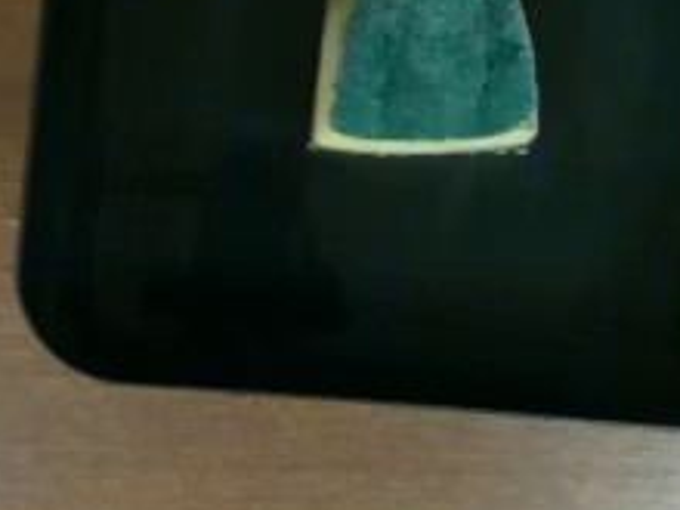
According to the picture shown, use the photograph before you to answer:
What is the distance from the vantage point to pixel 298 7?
0.264 metres

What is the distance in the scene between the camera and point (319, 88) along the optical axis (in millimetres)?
251

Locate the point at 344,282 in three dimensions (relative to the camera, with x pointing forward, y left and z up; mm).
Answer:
(270, -2, -8)

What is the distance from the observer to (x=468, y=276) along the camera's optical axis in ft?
0.896

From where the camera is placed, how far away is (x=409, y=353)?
0.895 ft

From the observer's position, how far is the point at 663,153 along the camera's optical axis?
27.5 cm

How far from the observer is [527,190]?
0.273m

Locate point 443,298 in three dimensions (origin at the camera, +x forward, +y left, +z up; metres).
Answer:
(0.273, -0.028, -0.012)

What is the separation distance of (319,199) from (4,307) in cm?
8.7

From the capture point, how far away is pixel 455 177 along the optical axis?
271mm

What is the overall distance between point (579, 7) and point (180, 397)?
150 millimetres

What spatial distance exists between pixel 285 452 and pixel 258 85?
99mm

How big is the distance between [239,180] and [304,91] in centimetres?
2.9

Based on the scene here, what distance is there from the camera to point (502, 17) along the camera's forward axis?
242mm

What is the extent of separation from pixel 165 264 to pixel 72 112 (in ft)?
0.148

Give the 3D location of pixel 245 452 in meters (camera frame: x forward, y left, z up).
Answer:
(0.274, 0.025, -0.054)

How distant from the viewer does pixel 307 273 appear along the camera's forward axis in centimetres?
26.9
